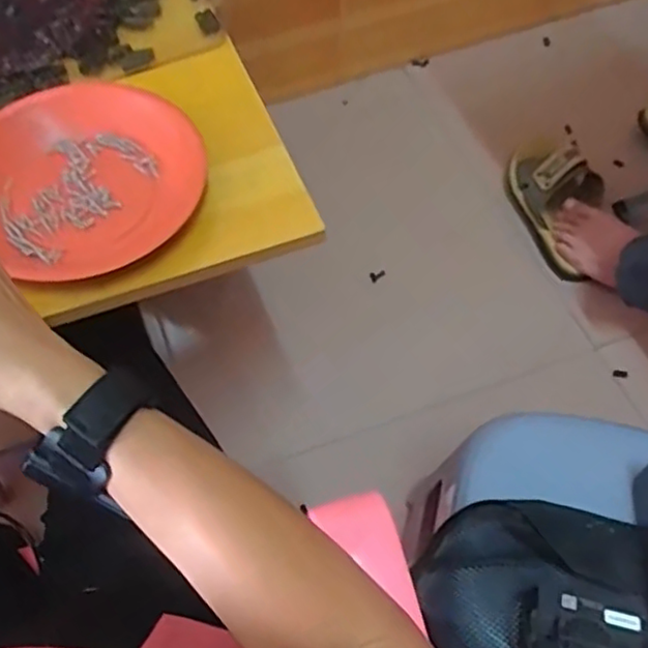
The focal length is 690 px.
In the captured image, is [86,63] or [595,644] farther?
[86,63]

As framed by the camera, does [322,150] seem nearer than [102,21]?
No

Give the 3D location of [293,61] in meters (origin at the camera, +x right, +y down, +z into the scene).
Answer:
(-0.057, -0.448, 1.253)

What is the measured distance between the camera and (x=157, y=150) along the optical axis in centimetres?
56.4

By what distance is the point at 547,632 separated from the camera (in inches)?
19.95

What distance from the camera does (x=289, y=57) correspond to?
124.2cm

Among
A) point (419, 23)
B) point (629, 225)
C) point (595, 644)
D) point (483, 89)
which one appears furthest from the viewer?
point (483, 89)

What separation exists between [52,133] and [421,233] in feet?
3.912

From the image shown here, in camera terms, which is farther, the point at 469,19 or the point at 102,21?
the point at 469,19

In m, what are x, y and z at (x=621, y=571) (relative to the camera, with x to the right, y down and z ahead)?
(0.252, 0.212, 0.579)

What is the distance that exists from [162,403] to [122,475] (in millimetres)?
42

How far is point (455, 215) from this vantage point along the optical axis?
1.749m

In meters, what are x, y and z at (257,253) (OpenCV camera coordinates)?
(-0.051, -0.051, 0.519)

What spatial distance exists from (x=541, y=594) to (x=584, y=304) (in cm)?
66.0

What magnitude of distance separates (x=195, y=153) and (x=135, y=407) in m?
0.294

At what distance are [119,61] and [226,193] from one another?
0.602 ft

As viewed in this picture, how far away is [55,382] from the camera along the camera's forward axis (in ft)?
0.986

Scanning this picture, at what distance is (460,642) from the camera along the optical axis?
1.850 ft

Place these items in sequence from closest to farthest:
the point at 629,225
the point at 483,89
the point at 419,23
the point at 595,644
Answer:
the point at 595,644, the point at 629,225, the point at 419,23, the point at 483,89

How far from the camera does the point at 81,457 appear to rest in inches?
11.91

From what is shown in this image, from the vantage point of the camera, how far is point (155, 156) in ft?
1.854

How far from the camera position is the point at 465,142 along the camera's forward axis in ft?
5.394

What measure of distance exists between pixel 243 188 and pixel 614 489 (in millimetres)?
416
